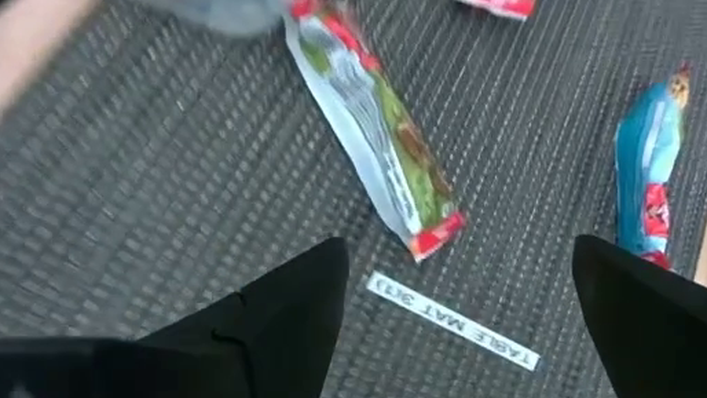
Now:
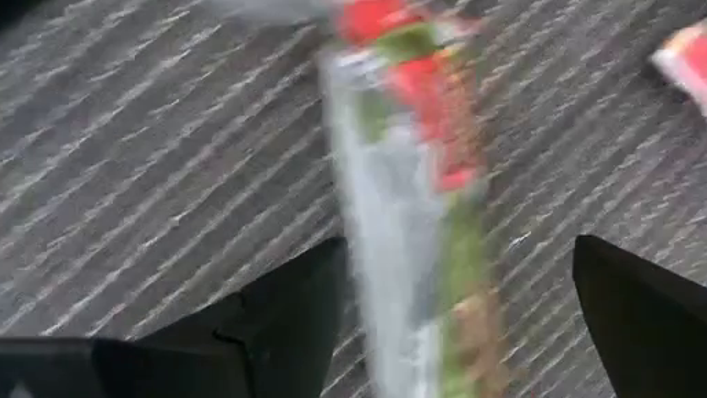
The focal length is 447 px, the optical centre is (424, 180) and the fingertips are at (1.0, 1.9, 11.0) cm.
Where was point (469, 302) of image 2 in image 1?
[402, 124]
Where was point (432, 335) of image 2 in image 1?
[392, 152]
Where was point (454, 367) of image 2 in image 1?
[412, 165]
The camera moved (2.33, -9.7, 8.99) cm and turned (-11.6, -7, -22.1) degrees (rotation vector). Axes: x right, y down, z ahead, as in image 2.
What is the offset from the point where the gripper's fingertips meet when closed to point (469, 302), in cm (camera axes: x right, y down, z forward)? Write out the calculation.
Match in image 1: (402, 124)
Lens distortion: small
Corrected for the turn = (402, 124) rotated by (11.6, 7, 22.1) degrees = (498, 36)
Parallax in y = 36 - 302 = -266 px
Pixels from centre = 36 - 180 = -144 px
Depth = (focal length · move down - pixels from centre · move ahead) / parallax = (447 · (-9.7) - (-144) · 8.99) / (-266) = (-4335.9 - (-1294.56)) / (-266) = -3041.34 / (-266) = 11.4 cm
Right of the camera = (x - centre x) · depth / focal length = (469 - 424) · 11.4 / 447 = 1.1 cm
Down from the camera = (y - centre y) · depth / focal length = (302 - 180) · 11.4 / 447 = 3.1 cm
Offset = (right, down, depth) - fingertips = (1.1, 3.1, 11.4) - (1.0, 1.9, 11.0) = (0.1, 1.2, 0.4) cm
Would the fingertips close on that exact spot? maybe
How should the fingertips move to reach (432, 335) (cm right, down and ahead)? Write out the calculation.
Match in image 1: (392, 152)
Lens distortion: small
Corrected for the turn = (392, 152) rotated by (11.6, 7, 22.1) degrees = (476, 61)
Parallax in y = 61 - 335 = -274 px
Pixels from centre = 61 - 180 = -119 px
Depth = (focal length · move down - pixels from centre · move ahead) / parallax = (447 · (-9.7) - (-119) · 8.99) / (-274) = (-4335.9 - (-1069.81)) / (-274) = -3266.09 / (-274) = 11.9 cm
Right of the camera = (x - centre x) · depth / focal length = (432 - 424) · 11.9 / 447 = 0.2 cm
Down from the camera = (y - centre y) · depth / focal length = (335 - 180) · 11.9 / 447 = 4.1 cm
Offset = (right, down, depth) - fingertips = (0.2, 4.1, 11.9) - (1.0, 1.9, 11.0) = (-0.8, 2.2, 0.9) cm
Would the fingertips close on that exact spot? no
